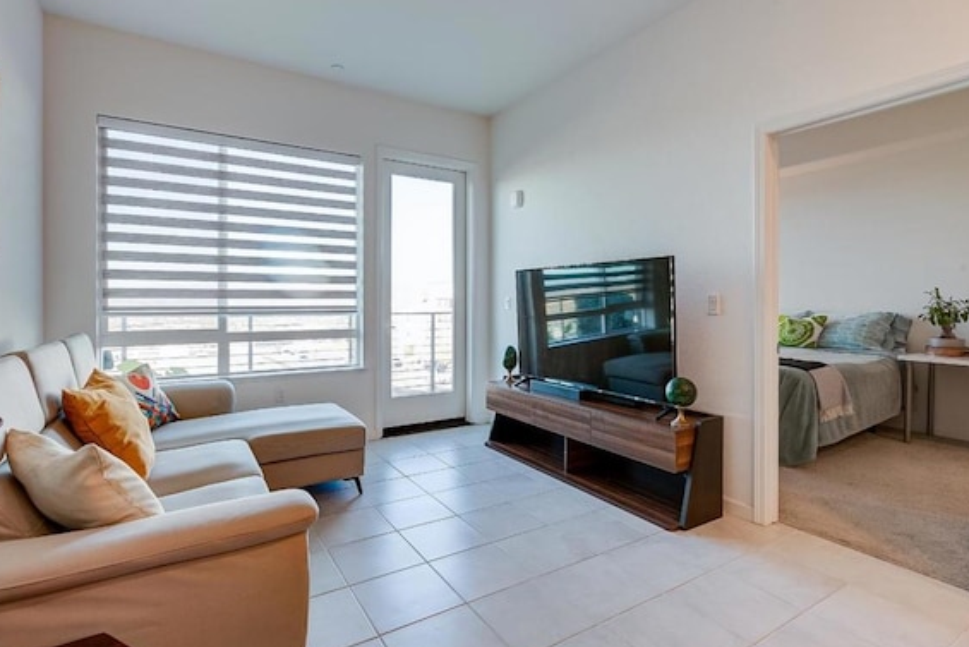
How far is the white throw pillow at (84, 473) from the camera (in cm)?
121.8
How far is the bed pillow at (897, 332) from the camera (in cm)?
423.0
